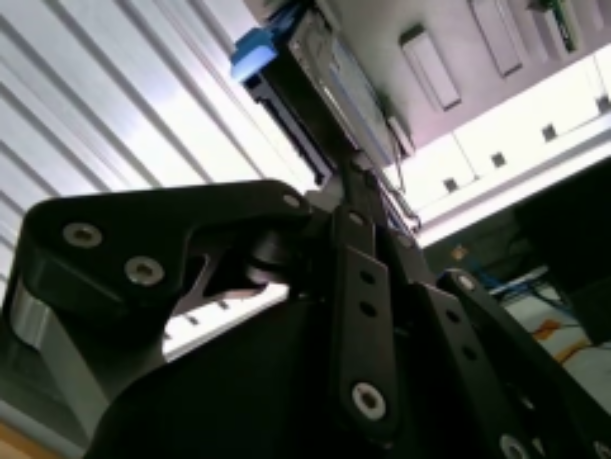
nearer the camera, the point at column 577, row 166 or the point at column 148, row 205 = point at column 148, row 205
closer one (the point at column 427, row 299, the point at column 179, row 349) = point at column 427, row 299
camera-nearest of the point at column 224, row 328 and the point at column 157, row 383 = point at column 157, row 383
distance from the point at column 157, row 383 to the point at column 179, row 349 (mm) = 432
